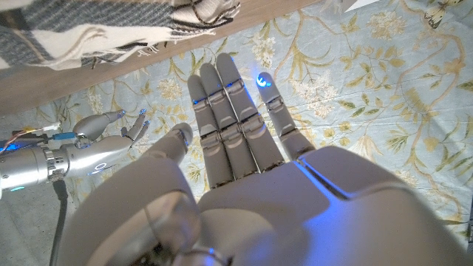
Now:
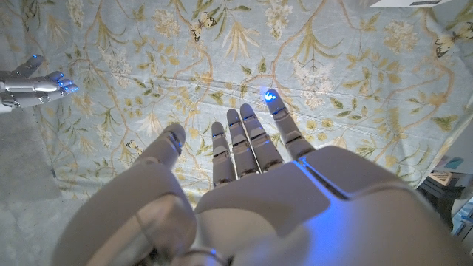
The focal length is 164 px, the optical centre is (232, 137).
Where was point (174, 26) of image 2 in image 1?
[176, 89]
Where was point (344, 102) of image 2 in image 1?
[354, 101]
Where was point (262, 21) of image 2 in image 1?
[251, 58]
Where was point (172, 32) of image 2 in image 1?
[176, 94]
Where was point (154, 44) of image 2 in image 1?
[163, 109]
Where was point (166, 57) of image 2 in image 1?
[175, 116]
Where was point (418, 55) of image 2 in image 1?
[412, 34]
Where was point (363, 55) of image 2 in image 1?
[355, 53]
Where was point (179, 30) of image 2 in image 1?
[181, 90]
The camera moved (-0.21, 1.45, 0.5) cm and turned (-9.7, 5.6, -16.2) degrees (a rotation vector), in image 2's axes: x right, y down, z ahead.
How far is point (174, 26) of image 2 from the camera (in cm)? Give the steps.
Same point in image 1: (176, 89)
Lens distortion: small, but non-square pixels can throw off triangulation
Depth by eye ≈ 52.5 cm
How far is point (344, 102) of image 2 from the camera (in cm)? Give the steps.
Same point in image 1: (354, 101)
Lens distortion: small
Corrected for the turn = (354, 101) rotated by (9.7, -5.6, 16.2) degrees = (343, 107)
Parallax in y = 107 - 102 = 5 px, too small to triangulate
Depth by eye ≈ 51.3 cm
